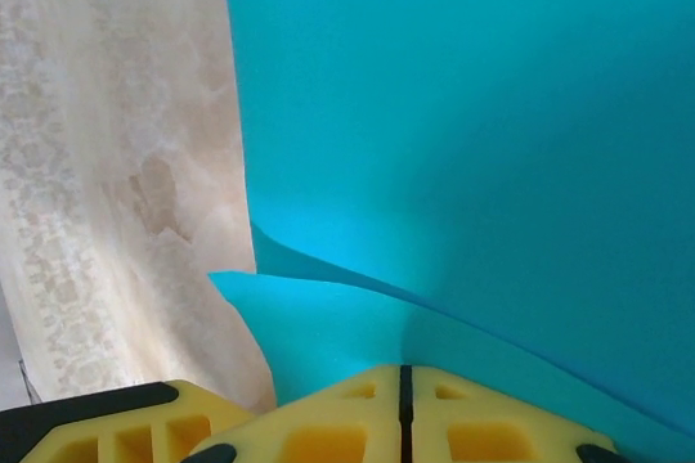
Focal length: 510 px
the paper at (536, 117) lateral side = right
